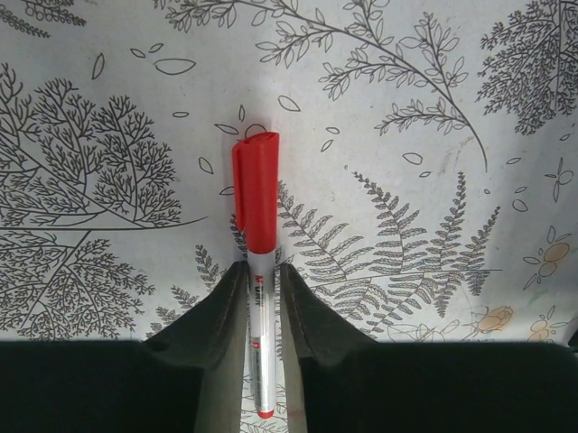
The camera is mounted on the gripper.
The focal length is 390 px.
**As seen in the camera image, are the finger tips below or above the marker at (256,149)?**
The finger tips appear below the marker at (256,149) in the camera image.

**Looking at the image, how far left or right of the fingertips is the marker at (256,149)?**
About 0.2 centimeters left, I think.

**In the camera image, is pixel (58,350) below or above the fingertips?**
In the camera image, pixel (58,350) is below the fingertips.

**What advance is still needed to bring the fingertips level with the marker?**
Still 1.1 centimeters.

